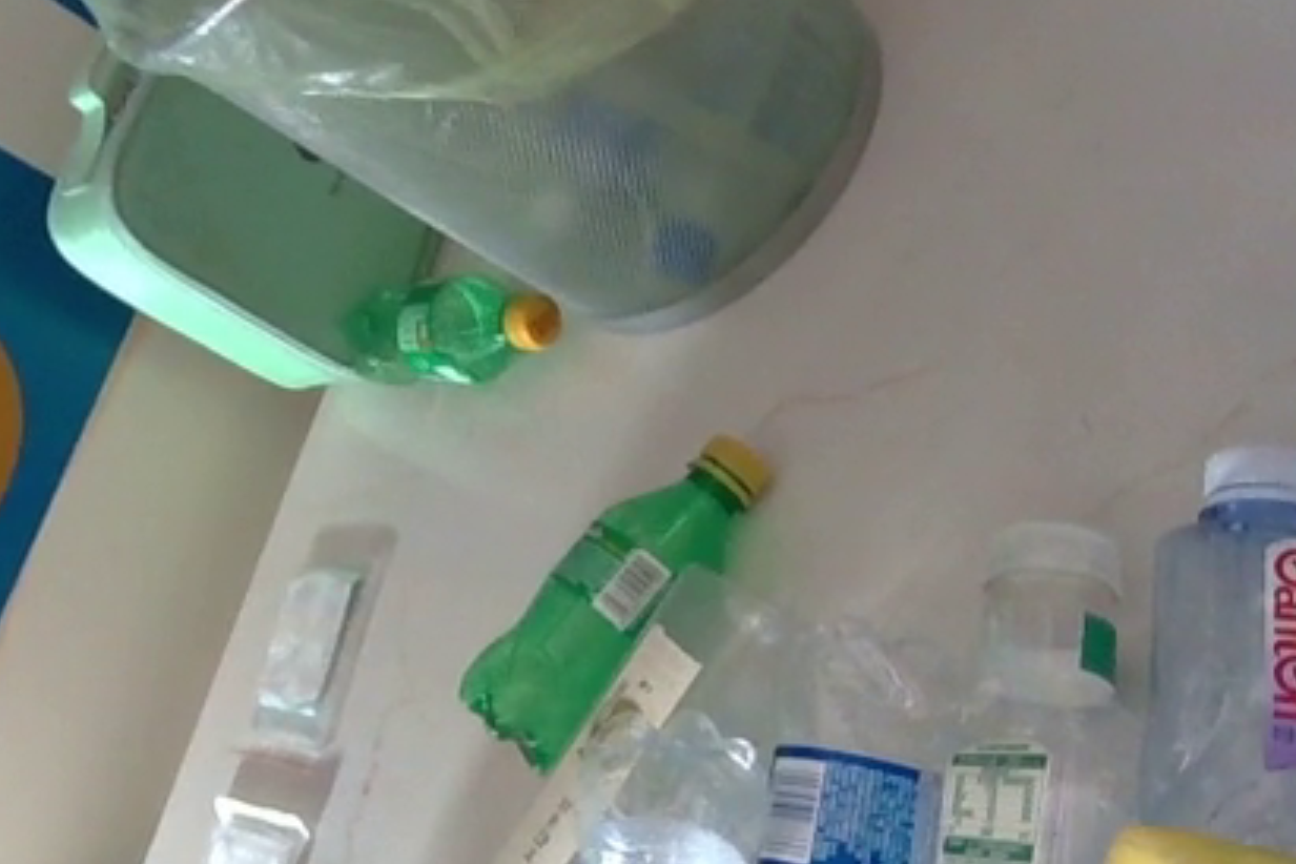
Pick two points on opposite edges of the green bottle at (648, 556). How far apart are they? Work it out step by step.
Physical size ≈ 16.2 cm
Endpoints: (496, 734), (745, 445)
Size in pixels = √((745 - 496)² + (734 - 445)²) = 381 px
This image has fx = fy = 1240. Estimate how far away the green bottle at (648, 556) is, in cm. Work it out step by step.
Distance from the camera = focal length × physical size / size in pixels = 1240 × 16.2 / 381 = 52.7 cm
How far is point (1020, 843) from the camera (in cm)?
33.9
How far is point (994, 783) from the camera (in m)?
0.353
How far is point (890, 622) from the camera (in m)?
0.468
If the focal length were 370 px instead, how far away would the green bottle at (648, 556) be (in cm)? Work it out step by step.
Distance from the camera = focal length × physical size / size in pixels = 370 × 16.2 / 381 = 15.7 cm
